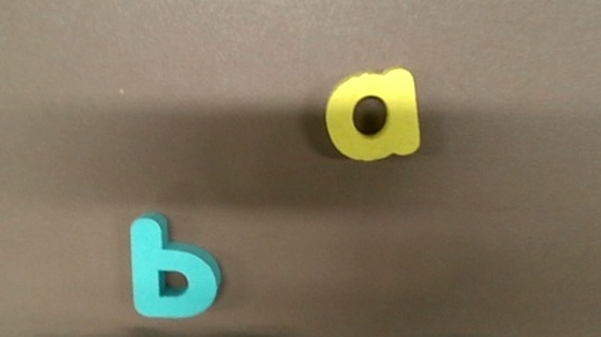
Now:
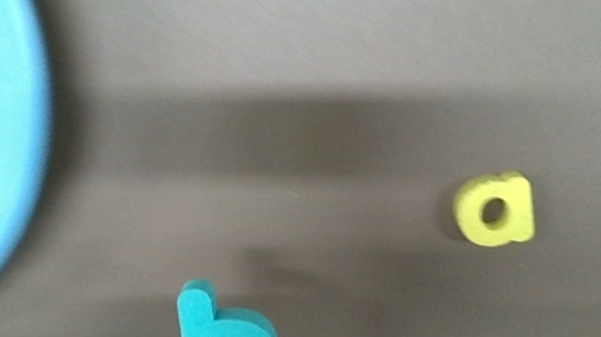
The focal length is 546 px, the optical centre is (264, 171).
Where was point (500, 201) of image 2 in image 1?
[378, 101]
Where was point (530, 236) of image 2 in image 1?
[413, 148]
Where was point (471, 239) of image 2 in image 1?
[343, 151]
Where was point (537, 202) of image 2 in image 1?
[421, 105]
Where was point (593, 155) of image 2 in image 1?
[486, 50]
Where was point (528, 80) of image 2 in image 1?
out of view
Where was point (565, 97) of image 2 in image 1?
out of view
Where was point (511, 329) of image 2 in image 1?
[396, 266]
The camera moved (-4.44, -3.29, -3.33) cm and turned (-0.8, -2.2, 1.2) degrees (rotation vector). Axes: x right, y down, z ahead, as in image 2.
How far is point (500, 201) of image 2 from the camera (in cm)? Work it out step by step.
Match in image 1: (378, 101)
Lens distortion: small
Without the rotation = (378, 101) rotated by (0.8, 2.2, -1.2) degrees = (399, 90)
Parallax in y = 90 − 201 = -111 px
Pixels from centre = 90 − 171 = -81 px
Depth = (focal length × move down − pixels from centre × move ahead) / parallax = (546 × (-3.29) − (-81) × (-3.33)) / (-111) = (-1796.34 − 269.73) / (-111) = -2066.07 / (-111) = 18.6 cm
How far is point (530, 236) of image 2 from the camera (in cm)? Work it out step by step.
Match in image 1: (413, 148)
Lens distortion: small
Without the rotation = (413, 148) rotated by (0.8, 2.2, -1.2) degrees = (435, 137)
Parallax in y = 137 − 236 = -99 px
Pixels from centre = 137 − 171 = -34 px
Depth = (focal length × move down − pixels from centre × move ahead) / parallax = (546 × (-3.29) − (-34) × (-3.33)) / (-99) = (-1796.34 − 113.22) / (-99) = -1909.56 / (-99) = 19.3 cm
